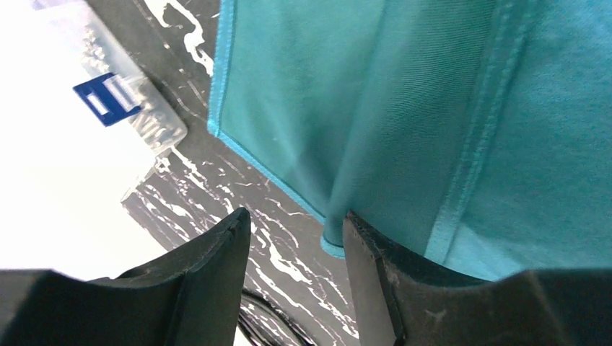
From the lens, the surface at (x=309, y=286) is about 24.9 cm away.
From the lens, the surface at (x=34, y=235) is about 42.9 cm away.
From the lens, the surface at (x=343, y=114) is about 12.9 cm away.
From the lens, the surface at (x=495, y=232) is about 12.0 cm away.
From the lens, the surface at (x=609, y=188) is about 9.0 cm away.
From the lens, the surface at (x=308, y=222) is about 19.4 cm away.
